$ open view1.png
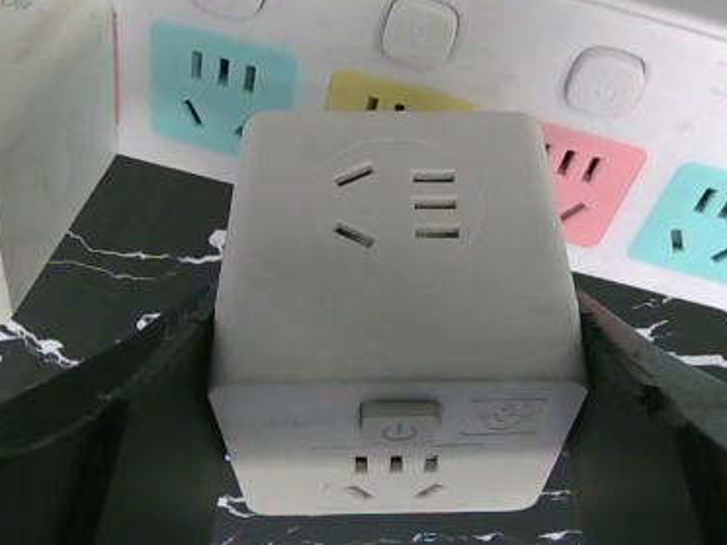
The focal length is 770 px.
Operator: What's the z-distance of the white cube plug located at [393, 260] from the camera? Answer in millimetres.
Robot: 125
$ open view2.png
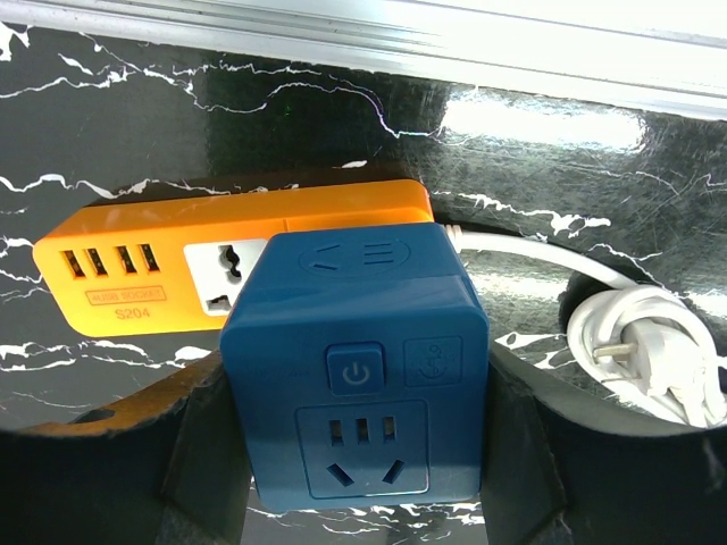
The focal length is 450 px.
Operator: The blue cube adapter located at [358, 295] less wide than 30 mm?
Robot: nope
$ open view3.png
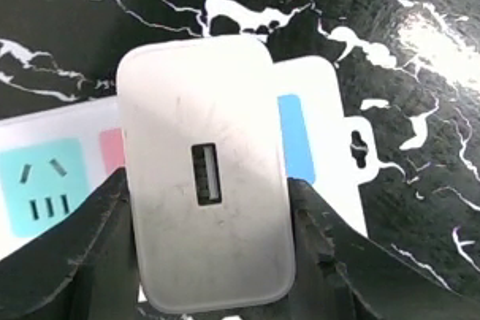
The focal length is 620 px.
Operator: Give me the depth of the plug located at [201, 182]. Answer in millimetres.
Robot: 121
